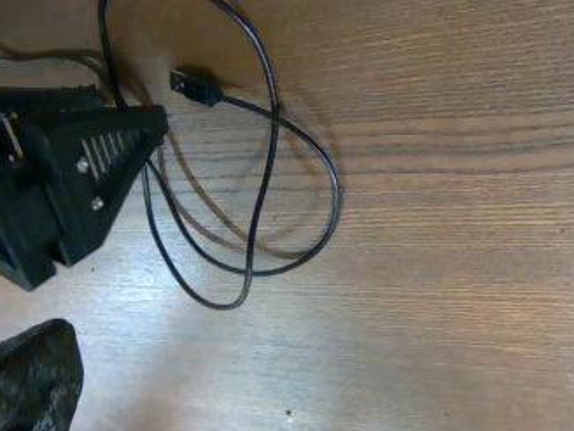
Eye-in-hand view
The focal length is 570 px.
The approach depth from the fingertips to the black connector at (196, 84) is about 21.3 cm.
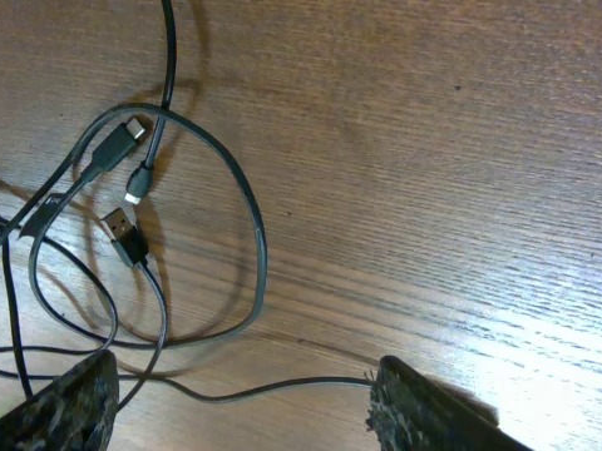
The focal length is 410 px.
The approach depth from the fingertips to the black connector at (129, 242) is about 12.0 cm.
